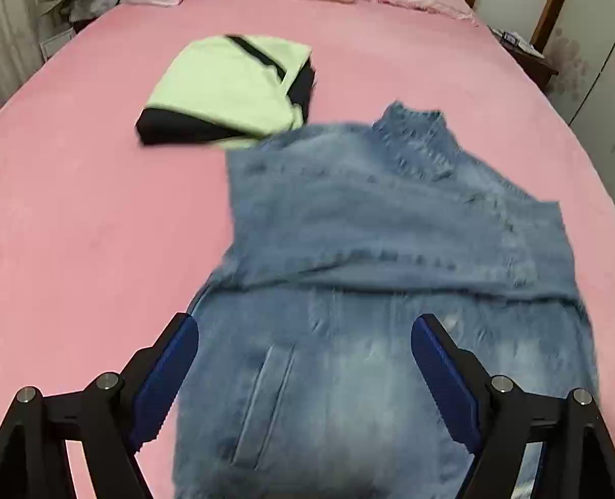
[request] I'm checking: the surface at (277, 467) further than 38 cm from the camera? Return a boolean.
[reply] false
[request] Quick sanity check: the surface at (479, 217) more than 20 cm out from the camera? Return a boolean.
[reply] true
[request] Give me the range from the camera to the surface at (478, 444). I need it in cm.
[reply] roughly 5.9 cm
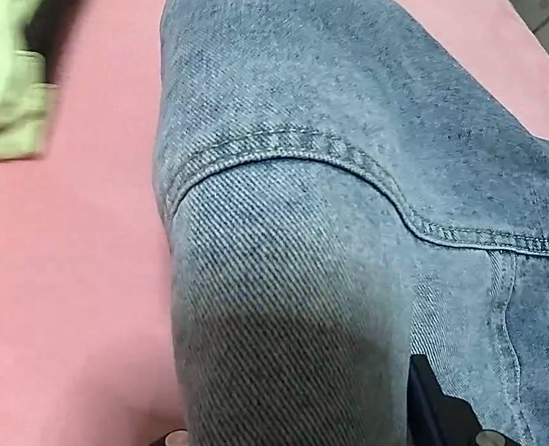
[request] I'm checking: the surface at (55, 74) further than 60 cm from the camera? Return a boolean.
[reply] false
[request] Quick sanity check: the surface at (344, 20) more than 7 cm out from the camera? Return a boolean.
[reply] true
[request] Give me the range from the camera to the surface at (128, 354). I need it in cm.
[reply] roughly 20.3 cm
